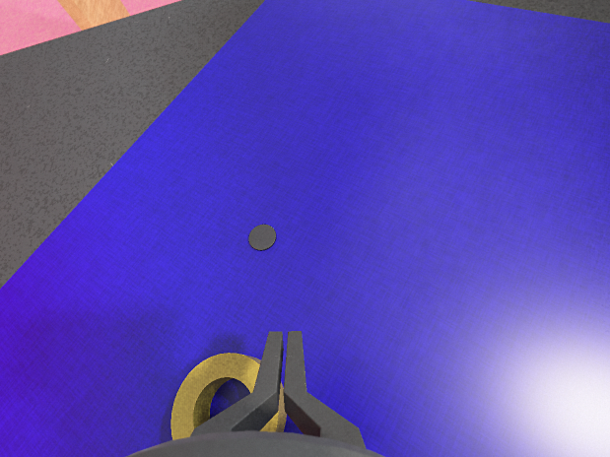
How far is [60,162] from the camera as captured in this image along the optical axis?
28.6 cm

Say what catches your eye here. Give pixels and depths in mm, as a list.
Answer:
- coin (262, 237): 214 mm

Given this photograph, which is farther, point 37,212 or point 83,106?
point 83,106

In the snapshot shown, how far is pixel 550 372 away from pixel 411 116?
0.18m

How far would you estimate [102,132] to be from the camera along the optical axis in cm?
29.3

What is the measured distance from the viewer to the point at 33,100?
33.2 centimetres

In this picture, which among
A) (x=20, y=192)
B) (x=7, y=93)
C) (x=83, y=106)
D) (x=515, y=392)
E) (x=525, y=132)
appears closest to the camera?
(x=515, y=392)

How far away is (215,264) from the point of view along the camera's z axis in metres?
0.21

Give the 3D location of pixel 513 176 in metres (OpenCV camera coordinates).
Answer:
(0.132, -0.033, 0.204)

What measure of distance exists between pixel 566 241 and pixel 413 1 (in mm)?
245

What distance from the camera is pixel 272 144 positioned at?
25.0 centimetres

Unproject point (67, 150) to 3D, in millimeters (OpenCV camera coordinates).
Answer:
(-216, -71, 291)

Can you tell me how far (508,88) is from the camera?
23.4cm

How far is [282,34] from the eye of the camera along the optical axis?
1.000 feet

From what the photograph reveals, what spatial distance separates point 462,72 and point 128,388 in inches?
12.47

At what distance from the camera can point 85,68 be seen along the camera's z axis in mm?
341

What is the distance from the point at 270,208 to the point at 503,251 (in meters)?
0.15
